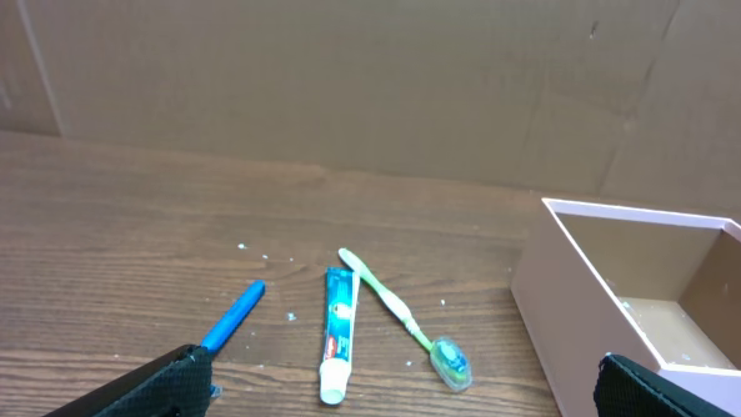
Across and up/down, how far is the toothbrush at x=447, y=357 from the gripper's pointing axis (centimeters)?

Right by 3.4 cm and down by 14.6 cm

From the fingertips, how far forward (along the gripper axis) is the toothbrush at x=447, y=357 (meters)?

0.155 m

